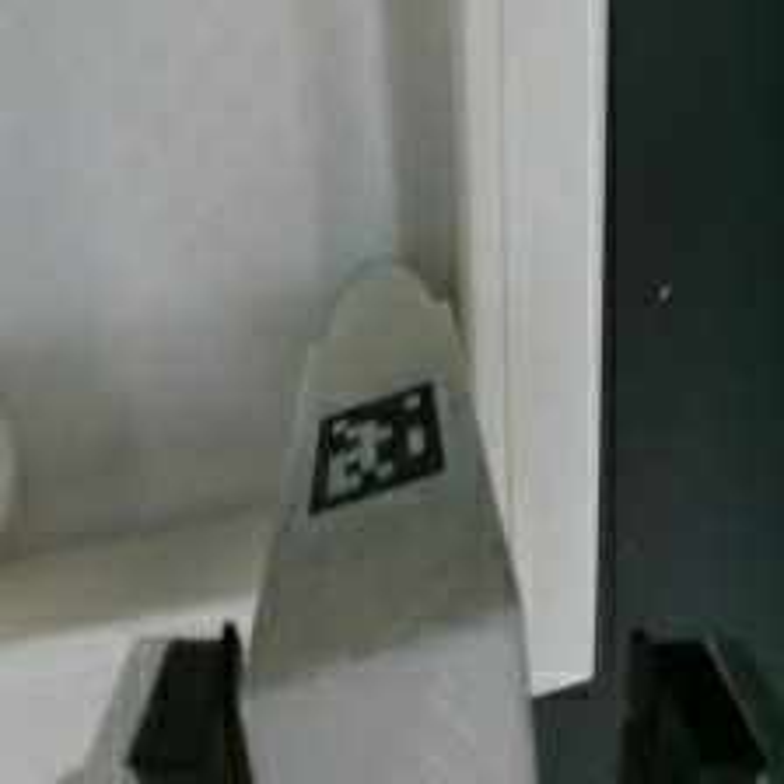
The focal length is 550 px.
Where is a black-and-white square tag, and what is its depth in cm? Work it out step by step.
Pixel: (383, 446)
Edge pixels: (316, 467), (439, 426)
Span in the image = √((439 − 316)² + (467 − 426)²) = 130 px
True span ≈ 2.0 cm
Distance = focal length × true span / span in the image = 550 × 2.0 / 130 = 8.5 cm
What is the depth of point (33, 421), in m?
0.142
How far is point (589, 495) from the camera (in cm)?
12.7
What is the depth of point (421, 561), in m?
0.067
